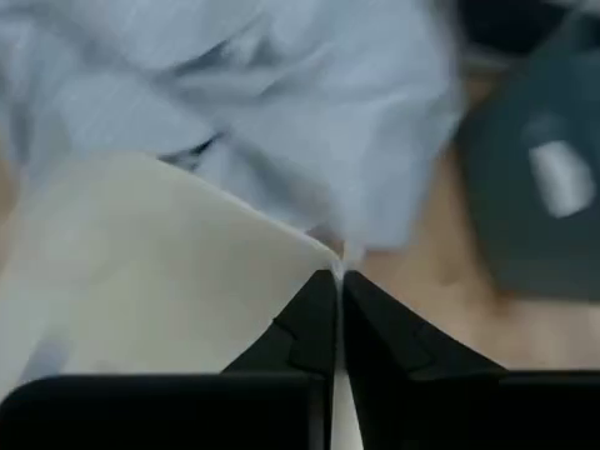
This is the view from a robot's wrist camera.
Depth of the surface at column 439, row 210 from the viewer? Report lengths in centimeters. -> 29 cm, roughly.
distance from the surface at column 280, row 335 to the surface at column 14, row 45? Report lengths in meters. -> roughly 0.19 m
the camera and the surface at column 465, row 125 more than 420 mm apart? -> nope
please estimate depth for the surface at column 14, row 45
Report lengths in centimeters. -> Roughly 18 cm.
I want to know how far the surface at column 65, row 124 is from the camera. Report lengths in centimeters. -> Approximately 17 cm.
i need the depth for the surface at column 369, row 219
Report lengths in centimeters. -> Estimated at 22 cm.
